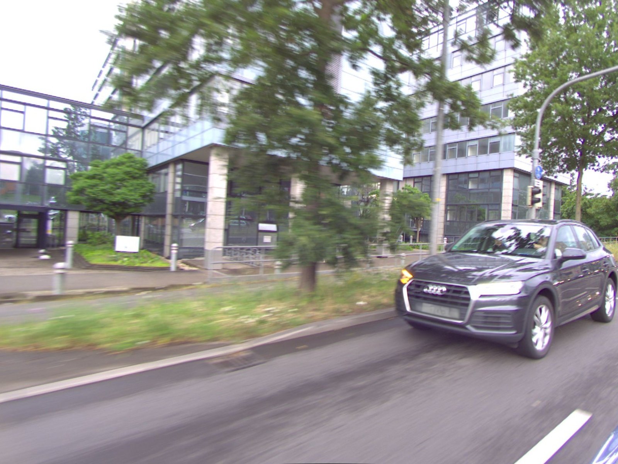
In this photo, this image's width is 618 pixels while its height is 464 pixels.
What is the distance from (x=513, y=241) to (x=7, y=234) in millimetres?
31664

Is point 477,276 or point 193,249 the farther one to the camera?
point 193,249

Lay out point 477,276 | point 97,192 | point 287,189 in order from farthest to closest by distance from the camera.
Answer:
point 97,192 → point 287,189 → point 477,276

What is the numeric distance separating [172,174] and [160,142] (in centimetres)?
253

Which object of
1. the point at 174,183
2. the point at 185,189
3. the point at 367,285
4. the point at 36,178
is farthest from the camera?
the point at 36,178

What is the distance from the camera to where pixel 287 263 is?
6623 mm

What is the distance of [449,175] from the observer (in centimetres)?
4263

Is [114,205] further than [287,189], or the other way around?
[114,205]

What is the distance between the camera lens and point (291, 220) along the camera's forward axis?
6491 millimetres

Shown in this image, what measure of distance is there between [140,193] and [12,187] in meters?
11.0

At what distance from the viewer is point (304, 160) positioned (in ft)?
21.5

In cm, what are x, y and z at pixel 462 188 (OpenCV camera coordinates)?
(1690, -457, 4125)

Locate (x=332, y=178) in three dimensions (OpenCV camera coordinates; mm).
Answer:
(418, -889, 6580)

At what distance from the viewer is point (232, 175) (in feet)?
25.4

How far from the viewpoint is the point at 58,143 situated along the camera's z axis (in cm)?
2822

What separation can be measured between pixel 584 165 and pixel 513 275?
16.2 meters

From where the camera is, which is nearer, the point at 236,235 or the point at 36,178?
the point at 236,235

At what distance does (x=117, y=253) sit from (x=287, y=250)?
56.5ft

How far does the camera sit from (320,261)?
6490 millimetres

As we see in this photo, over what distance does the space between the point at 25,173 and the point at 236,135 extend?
111ft

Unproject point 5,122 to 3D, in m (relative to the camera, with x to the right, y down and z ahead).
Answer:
(-20.18, -7.02, 26.59)

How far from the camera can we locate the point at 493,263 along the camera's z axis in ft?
15.6

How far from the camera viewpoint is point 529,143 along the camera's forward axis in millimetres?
18546
